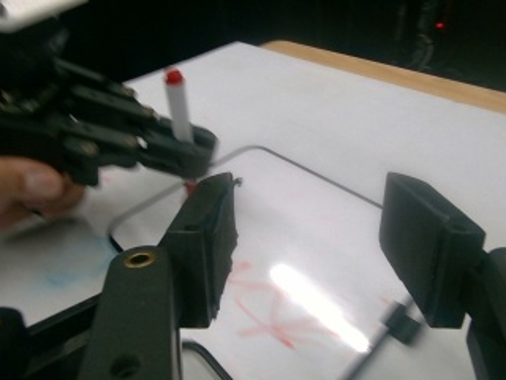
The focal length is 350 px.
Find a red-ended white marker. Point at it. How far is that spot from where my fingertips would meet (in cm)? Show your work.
Where the fingertips would meet: pixel (308, 209), depth ≈ 11.2 cm
Red-ended white marker: pixel (176, 89), depth ≈ 18.7 cm
Ahead = object depth - fingertip depth = 18.7 - 11.2 = 7.5 cm
Right of the fingertips ≈ -6.6 cm
Down from the fingertips ≈ -6.1 cm
Total distance = √(ahead² + right² + down²) = √(7.5² + (-6.6)² + (-6.1)²) = 11.7 cm
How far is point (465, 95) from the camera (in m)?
0.432
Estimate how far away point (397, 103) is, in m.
0.393
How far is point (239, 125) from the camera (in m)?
0.376
